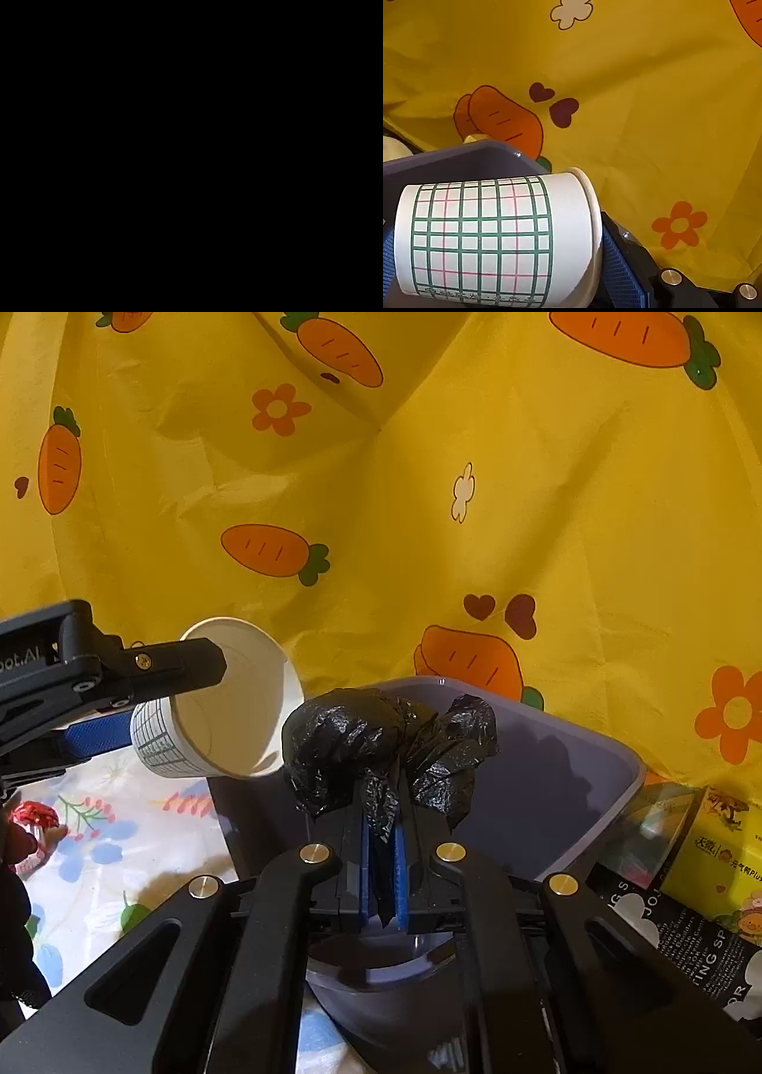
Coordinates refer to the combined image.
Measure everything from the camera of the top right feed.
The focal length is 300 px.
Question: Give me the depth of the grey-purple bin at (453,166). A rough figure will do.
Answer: 11 in

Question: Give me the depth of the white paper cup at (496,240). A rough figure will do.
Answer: 4 in

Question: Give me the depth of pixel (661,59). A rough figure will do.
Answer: 15 in

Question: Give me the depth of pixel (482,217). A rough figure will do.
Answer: 4 in

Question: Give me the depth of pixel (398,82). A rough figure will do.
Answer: 17 in

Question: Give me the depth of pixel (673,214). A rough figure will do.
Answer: 17 in

